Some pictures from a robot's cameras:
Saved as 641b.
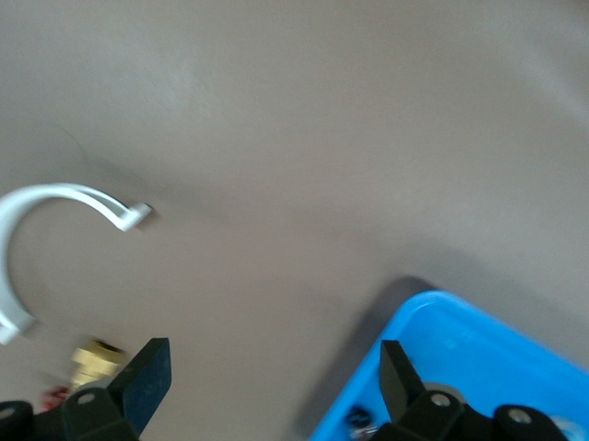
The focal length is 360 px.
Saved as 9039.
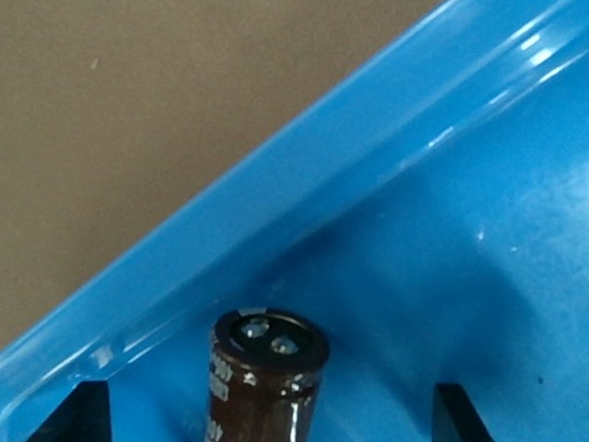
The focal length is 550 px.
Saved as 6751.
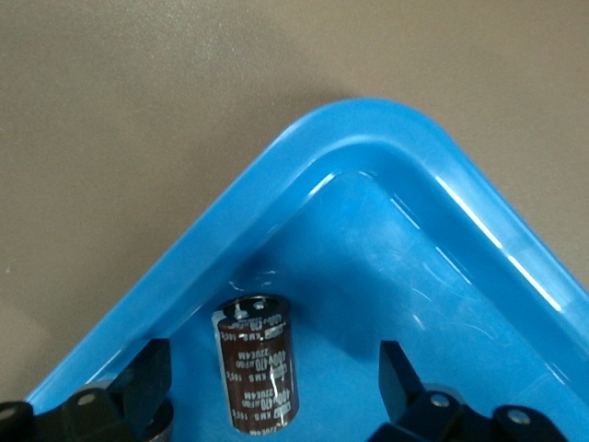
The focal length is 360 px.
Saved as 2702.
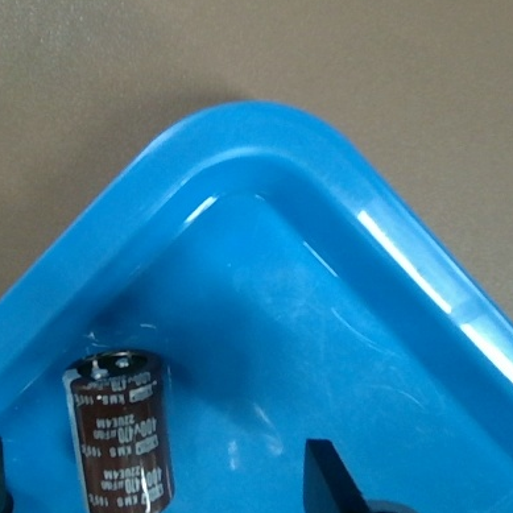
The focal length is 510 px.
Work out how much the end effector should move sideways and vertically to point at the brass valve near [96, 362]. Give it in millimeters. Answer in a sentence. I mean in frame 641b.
You'd go 189 millimeters to the left and 90 millimeters down.
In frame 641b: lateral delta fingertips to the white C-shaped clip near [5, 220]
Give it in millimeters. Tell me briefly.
263 millimeters to the left, approximately.
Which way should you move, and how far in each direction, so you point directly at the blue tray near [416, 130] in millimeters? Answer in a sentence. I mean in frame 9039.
You'd go 32 millimeters to the right and 82 millimeters up.
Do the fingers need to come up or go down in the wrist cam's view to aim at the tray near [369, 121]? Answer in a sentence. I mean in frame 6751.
It has to go up to point at the tray near [369, 121].
